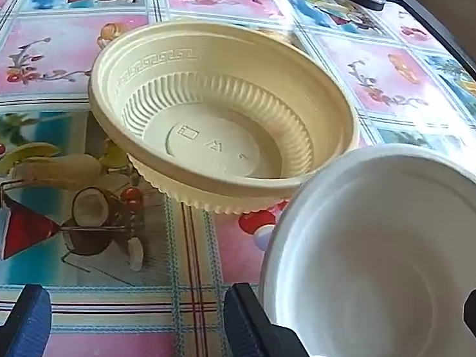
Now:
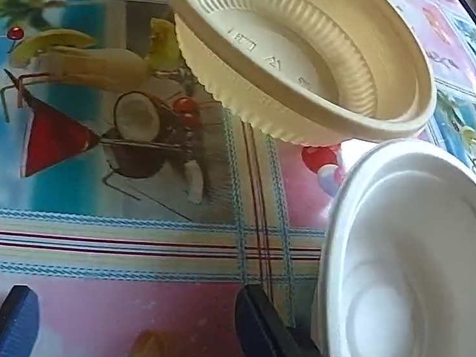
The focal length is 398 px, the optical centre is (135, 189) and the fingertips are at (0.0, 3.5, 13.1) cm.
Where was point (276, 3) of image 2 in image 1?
[221, 90]
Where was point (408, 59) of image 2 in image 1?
[335, 111]
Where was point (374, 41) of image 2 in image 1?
[308, 104]
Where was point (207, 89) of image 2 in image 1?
[146, 180]
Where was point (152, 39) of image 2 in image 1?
[107, 142]
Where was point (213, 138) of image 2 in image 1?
[154, 217]
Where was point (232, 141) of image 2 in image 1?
[171, 218]
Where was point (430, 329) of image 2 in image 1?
[393, 341]
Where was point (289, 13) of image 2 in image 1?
[233, 97]
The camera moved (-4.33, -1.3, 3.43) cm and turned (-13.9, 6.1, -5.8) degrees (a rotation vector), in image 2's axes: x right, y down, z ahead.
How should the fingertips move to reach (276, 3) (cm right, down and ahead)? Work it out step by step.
In image 1: (221, 90)
Lens distortion: too large to triangulate
Depth by eye ≈ 20.3 cm
Right of the camera ≈ 8.3 cm
Down from the camera ≈ -10.8 cm
From the fingertips = (right, down, depth) - fingertips = (8.3, -10.8, 20.3) - (0.0, 3.5, 13.1) = (8.3, -14.3, 7.2) cm
Between the fingers? no
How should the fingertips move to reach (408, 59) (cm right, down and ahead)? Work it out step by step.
In image 1: (335, 111)
Lens distortion: too large to triangulate
Depth by eye ≈ 16.1 cm
Right of the camera ≈ 14.1 cm
Down from the camera ≈ -6.7 cm
From the fingertips = (right, down, depth) - fingertips = (14.1, -6.7, 16.1) - (0.0, 3.5, 13.1) = (14.1, -10.2, 3.0) cm
Between the fingers? no
